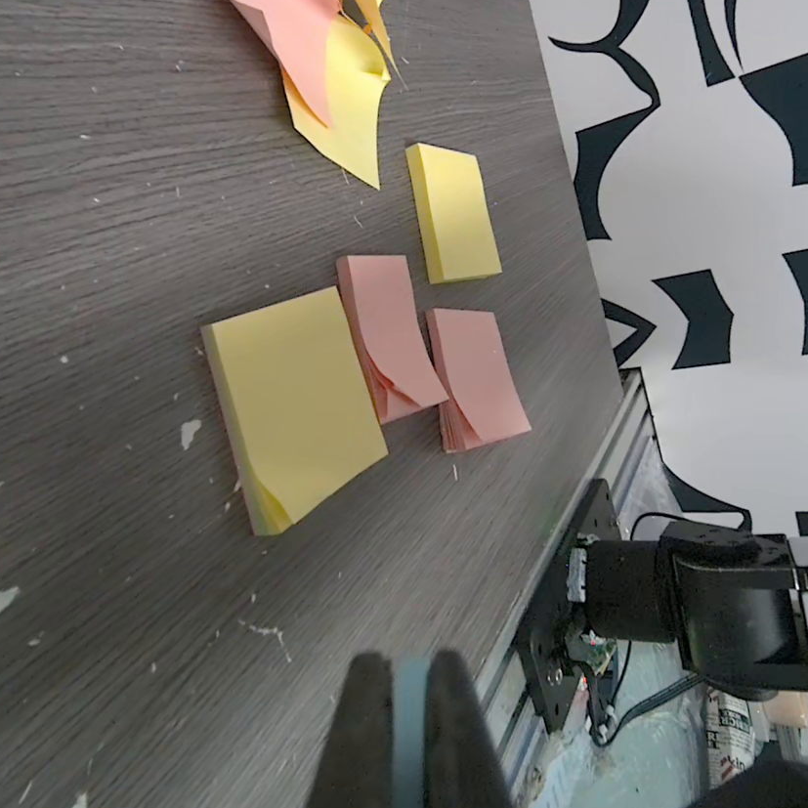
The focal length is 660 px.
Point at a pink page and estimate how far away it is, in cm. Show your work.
Location: (374, 278)
Edges: (366, 256), (413, 412)
Size in the image = √((413 − 366)² + (412 − 256)²) = 163 px
Physical size ≈ 7.6 cm
Distance = focal length × physical size / size in the image = 660 × 7.6 / 163 = 30.8 cm
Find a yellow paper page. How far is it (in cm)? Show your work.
Location: (283, 360)
Edges: (264, 308), (323, 499)
Size in the image = √((323 − 264)² + (499 − 308)²) = 200 px
Physical size ≈ 7.5 cm
Distance = focal length × physical size / size in the image = 660 × 7.5 / 200 = 24.8 cm
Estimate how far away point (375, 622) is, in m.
0.296
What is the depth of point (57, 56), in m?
0.206
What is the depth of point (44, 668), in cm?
17.6
